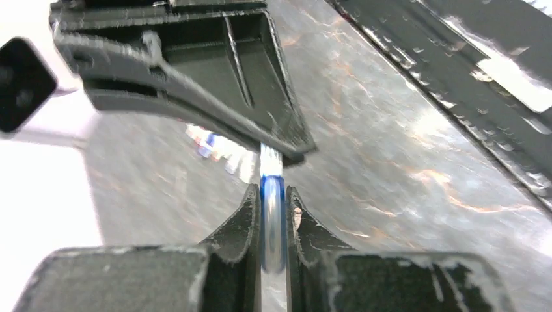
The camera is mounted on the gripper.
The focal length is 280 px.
<question>quick check: the point at (x=216, y=74) or the point at (x=319, y=58) closer to cam?</question>
<answer>the point at (x=216, y=74)</answer>
<question>the depth at the point at (x=257, y=204)?</question>
<answer>roughly 11.4 cm</answer>
<question>Relative to the camera, is the point at (x=39, y=142) farther off than the point at (x=244, y=98)? (Y/N)</question>
<answer>Y</answer>
